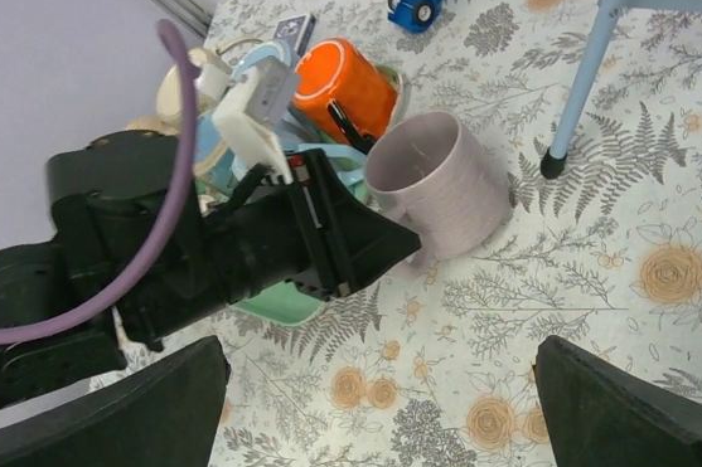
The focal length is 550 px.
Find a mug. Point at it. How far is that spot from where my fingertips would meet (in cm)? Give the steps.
Where the fingertips would meet: at (379, 349), depth ≈ 14.9 cm
Mug: at (434, 181), depth ≈ 40.6 cm
Forward = object depth - fingertip depth = 40.6 - 14.9 = 25.7 cm
Right of the fingertips ≈ 4.0 cm
Down from the fingertips ≈ -9.3 cm
Straight-line distance = √(forward² + right² + down²) = √(25.7² + 4.0² + (-9.3)²) = 27.6 cm
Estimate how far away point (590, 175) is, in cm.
44.3
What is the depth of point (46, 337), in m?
0.284
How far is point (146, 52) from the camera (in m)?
0.886
